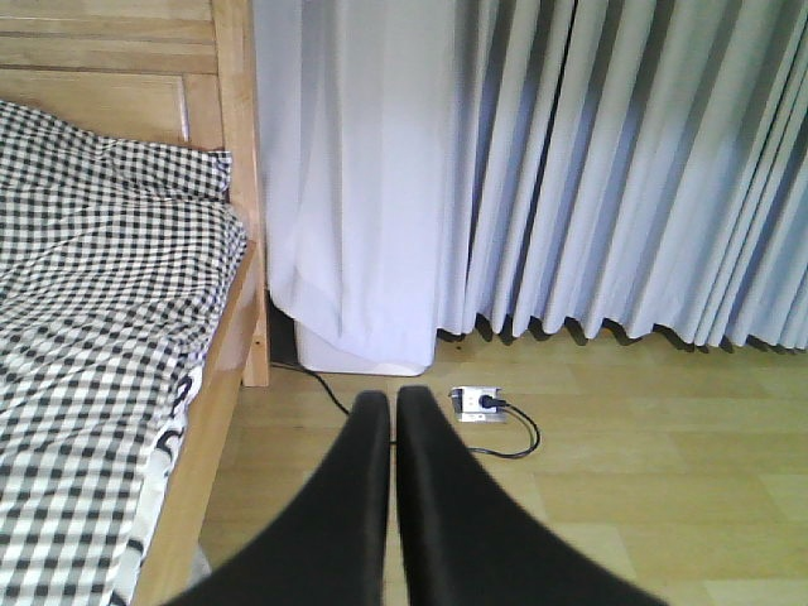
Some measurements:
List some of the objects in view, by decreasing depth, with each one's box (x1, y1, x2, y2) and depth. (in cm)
1. white plastic box: [294, 322, 425, 376]; 154.2 cm
2. white power strip: [449, 386, 505, 423]; 148.7 cm
3. white curtain: [255, 0, 808, 366]; 135.2 cm
4. wooden bed: [0, 0, 269, 605]; 115.9 cm
5. black and white checkered bedsheet: [0, 101, 245, 605]; 98.0 cm

